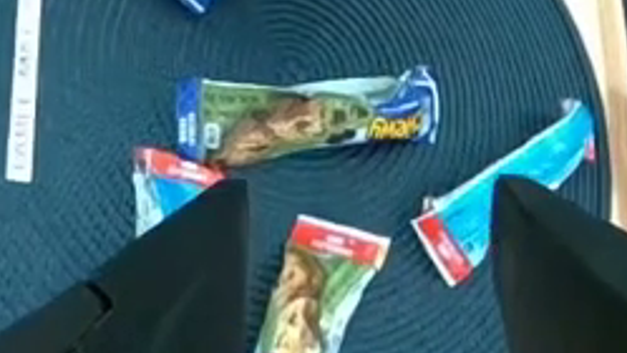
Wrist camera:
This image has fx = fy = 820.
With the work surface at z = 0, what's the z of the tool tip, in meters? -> I'd estimate 0.24 m.
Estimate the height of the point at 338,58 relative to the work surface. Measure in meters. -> It's 0.00 m up.
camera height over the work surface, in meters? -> It's 0.33 m up.
